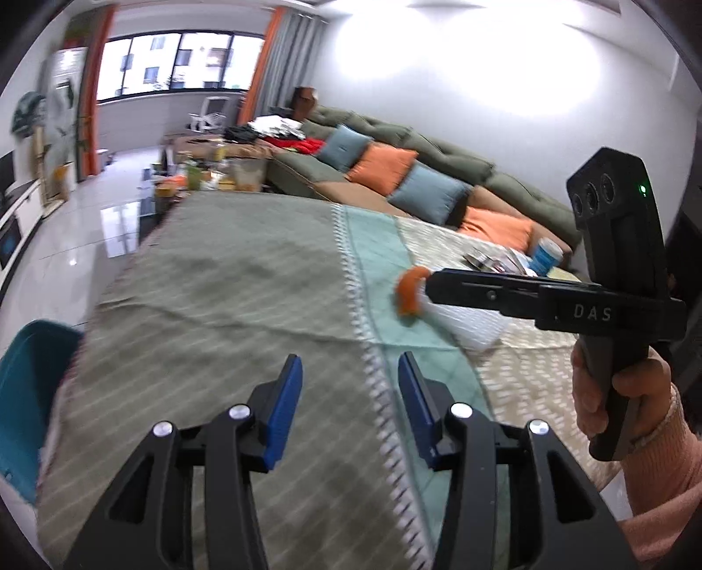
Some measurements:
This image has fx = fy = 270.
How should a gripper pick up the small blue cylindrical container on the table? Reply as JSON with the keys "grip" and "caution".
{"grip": "close gently around its sides", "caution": "keep it upright in case there is something inside"}
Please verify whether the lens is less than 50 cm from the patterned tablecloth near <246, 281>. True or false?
True
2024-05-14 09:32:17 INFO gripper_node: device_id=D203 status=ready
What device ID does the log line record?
D203
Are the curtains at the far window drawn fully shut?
No, they are open and the window is visible.
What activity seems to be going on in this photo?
Using handheld grippers at a table
